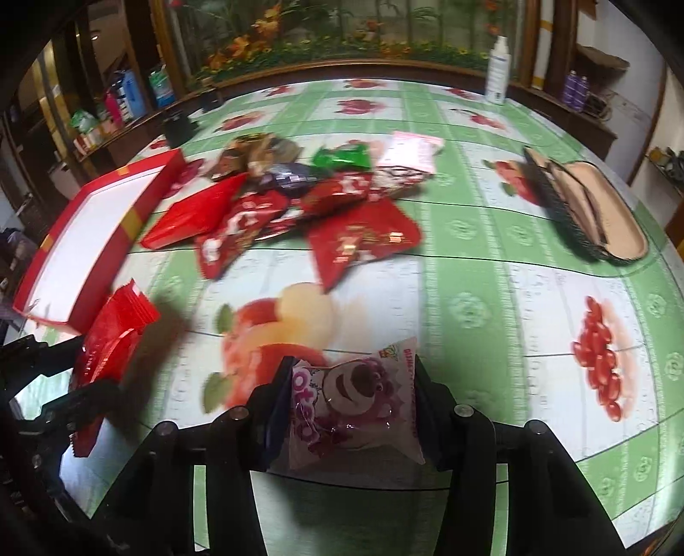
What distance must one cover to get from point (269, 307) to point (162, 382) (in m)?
0.085

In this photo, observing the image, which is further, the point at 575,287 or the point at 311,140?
the point at 311,140

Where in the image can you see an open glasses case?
(585, 209)

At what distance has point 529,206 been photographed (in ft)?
0.624

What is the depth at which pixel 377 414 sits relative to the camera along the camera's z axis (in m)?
0.089

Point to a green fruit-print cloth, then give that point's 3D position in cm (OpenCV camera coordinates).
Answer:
[470,308], at (7.1, 0.8, 14.1)

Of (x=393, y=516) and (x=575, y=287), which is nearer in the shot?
(x=393, y=516)

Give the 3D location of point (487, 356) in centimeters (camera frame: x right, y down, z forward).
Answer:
(7.5, 3.3, 12.5)

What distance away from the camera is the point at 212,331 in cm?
14.2

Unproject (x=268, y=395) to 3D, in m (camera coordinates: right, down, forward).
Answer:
(-0.029, 0.036, 0.086)

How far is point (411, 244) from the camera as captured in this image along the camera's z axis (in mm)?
146

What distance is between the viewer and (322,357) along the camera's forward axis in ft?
0.432

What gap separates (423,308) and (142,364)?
0.183 metres

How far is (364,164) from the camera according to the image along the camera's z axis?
0.209 meters

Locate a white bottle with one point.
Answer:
(498, 70)

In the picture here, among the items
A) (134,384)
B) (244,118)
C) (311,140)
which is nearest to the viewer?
(134,384)

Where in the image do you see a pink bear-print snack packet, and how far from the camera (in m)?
(355, 397), 0.093 m

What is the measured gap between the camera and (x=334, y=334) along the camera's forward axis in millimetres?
138

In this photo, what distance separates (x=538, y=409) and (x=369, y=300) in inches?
4.57

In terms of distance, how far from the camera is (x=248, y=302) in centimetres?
15.2

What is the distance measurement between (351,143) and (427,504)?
31.4cm
